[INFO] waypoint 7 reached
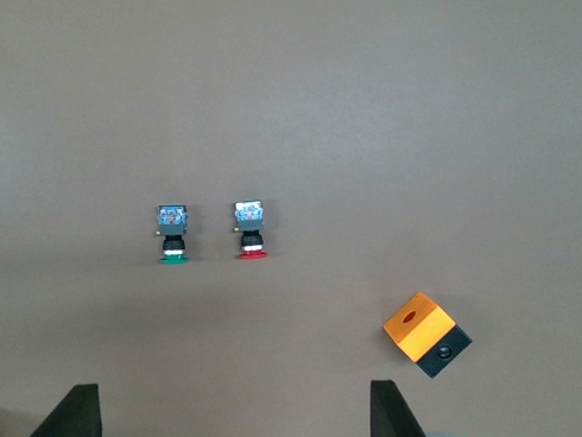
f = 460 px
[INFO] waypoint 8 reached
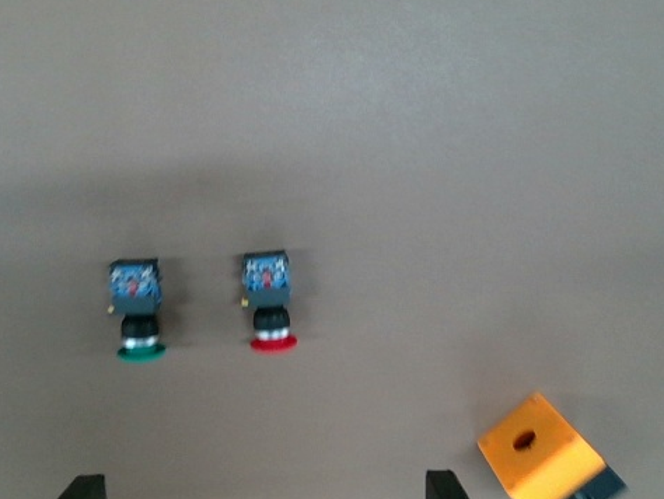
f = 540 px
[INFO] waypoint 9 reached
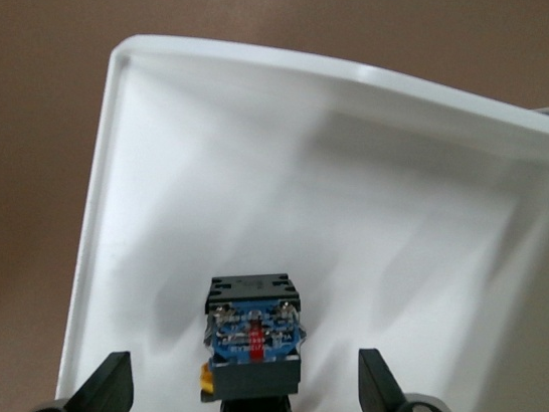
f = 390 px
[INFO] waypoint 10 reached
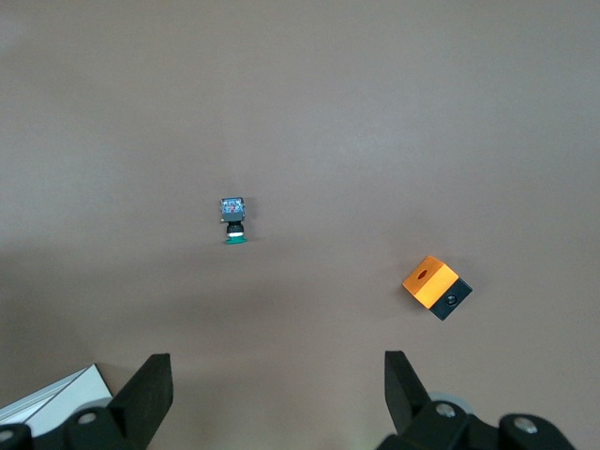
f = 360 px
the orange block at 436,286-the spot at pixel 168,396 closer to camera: the spot at pixel 168,396
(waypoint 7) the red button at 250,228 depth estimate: 60.2 cm
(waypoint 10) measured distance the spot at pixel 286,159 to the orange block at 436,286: 32.3 cm
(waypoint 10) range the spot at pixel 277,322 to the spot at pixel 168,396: 52.0 cm
